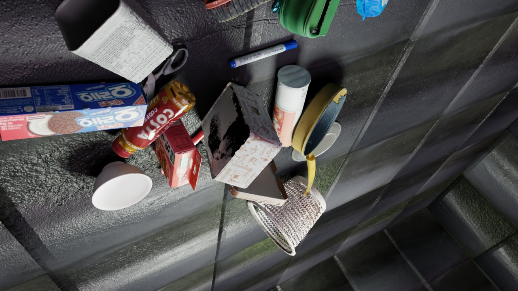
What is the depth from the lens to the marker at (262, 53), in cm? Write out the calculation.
Edge pixels: (229, 64), (296, 42)
Actual span across the line of sight: about 13.8 cm
Span in pixels = sqrt((296 - 229)^2 + (64 - 42)^2) = 71 px
Focal length: about 370 px
Depth = focal length * actual span / span in pixels = 370 * 13.8 / 71 = 71.9 cm
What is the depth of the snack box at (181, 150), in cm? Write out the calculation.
Edge pixels: (162, 133), (195, 190)
Actual span across the line of sight: about 13.0 cm
Span in pixels = sqrt((195 - 162)^2 + (190 - 133)^2) = 66 px
Depth = focal length * actual span / span in pixels = 370 * 13.0 / 66 = 72.9 cm
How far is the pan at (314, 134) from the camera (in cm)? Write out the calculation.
Edge pixels: (344, 87), (303, 194)
Actual span across the line of sight: about 30.3 cm
Span in pixels = sqrt((344 - 303)^2 + (194 - 87)^2) = 115 px
Depth = focal length * actual span / span in pixels = 370 * 30.3 / 115 = 97.5 cm
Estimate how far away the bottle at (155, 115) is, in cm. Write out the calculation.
Edge pixels: (116, 154), (187, 87)
Actual span across the line of sight: about 17.6 cm
Span in pixels = sqrt((187 - 116)^2 + (154 - 87)^2) = 98 px
Depth = focal length * actual span / span in pixels = 370 * 17.6 / 98 = 66.4 cm
